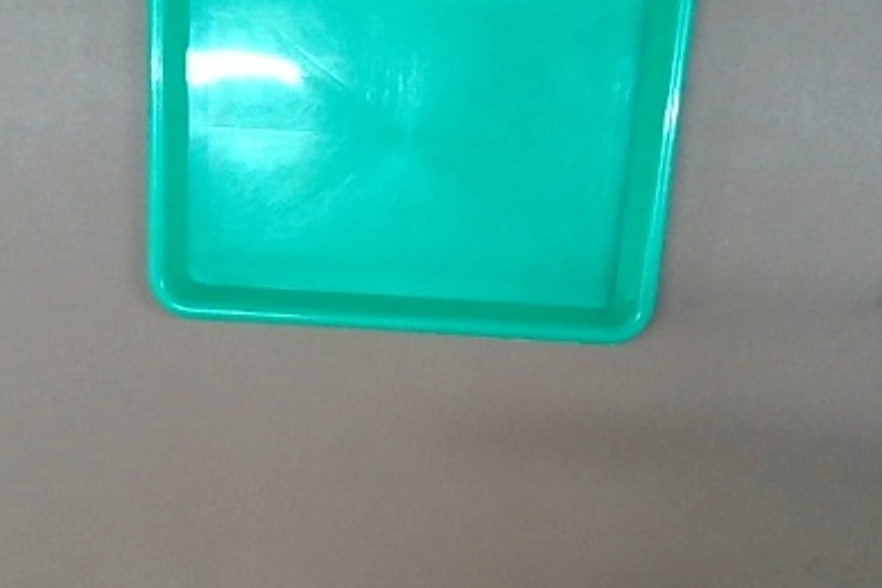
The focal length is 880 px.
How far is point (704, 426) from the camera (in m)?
0.624
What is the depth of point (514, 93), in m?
0.572
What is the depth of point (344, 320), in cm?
59.2
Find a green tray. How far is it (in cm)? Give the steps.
Position in the image: (414, 120)
Edge pixels: (152, 114), (673, 141)
Size in the image = sqrt((673 - 152)^2 + (141 - 114)^2) = 522 px
Real size ≈ 33.4 cm
Distance from the camera = focal length * real size / size in the image = 880 * 33.4 / 522 = 56.3 cm
